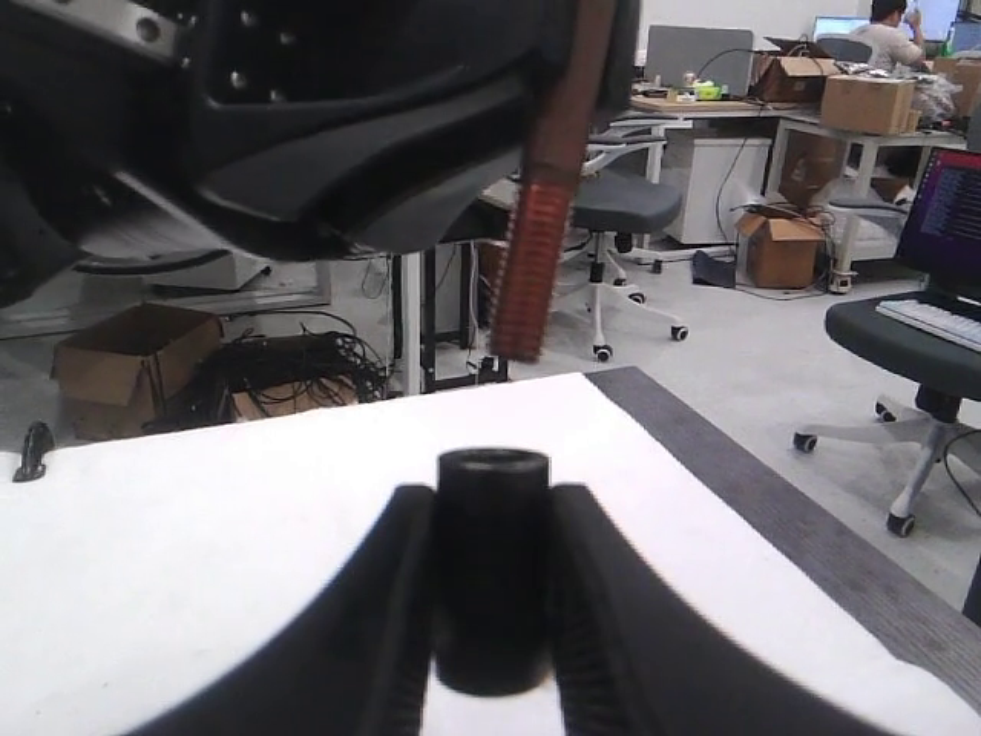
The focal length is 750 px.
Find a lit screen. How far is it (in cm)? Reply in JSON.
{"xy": [948, 207], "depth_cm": 180.2}
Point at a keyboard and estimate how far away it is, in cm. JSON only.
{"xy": [938, 318], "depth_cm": 172.2}
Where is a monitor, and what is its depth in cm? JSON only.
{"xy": [696, 59], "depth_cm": 342.2}
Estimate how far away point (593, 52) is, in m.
0.110
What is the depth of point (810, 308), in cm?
293.6
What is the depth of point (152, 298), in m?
2.860
